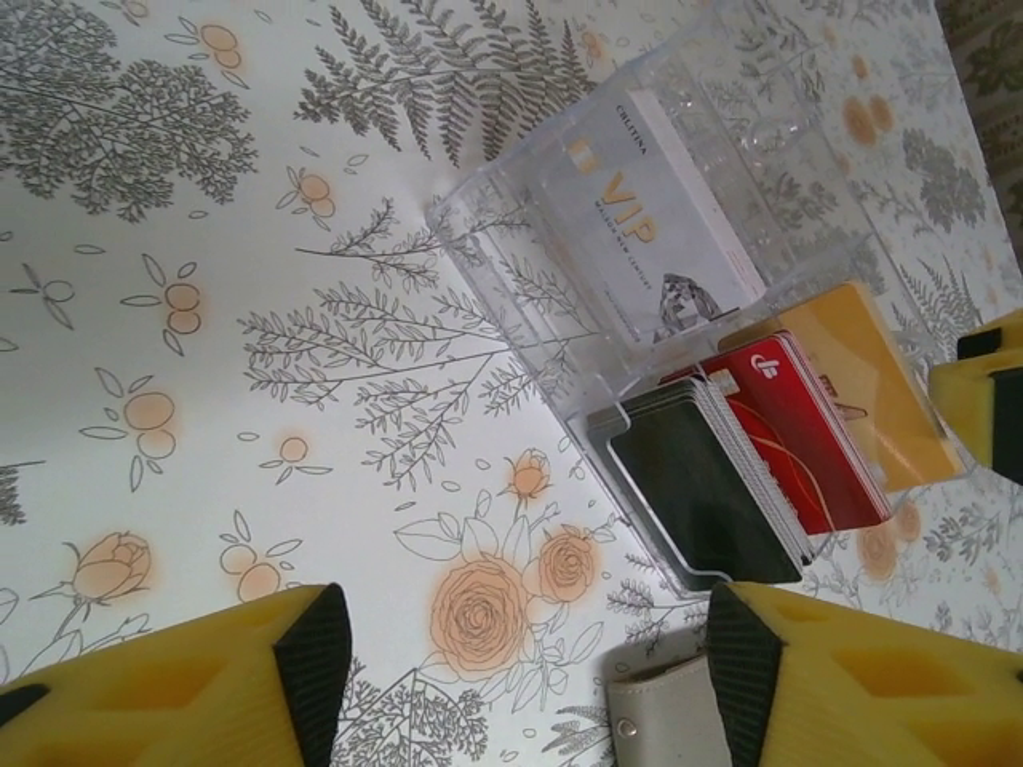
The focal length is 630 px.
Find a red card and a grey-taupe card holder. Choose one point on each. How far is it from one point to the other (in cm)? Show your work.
Red card: pixel (772, 390), depth ≈ 23.1 cm
Grey-taupe card holder: pixel (665, 719), depth ≈ 23.7 cm
Gap in the image plane ≈ 13.2 cm
Depth gap = 23.7 − 23.1 = 0.6 cm
Straight-line distance = √(gap in the image plane² + depth gap²) = √(13.2² + 0.6²) = 13.2 cm
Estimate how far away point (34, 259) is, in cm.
17.6
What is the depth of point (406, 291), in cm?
23.5
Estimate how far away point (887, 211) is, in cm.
45.0
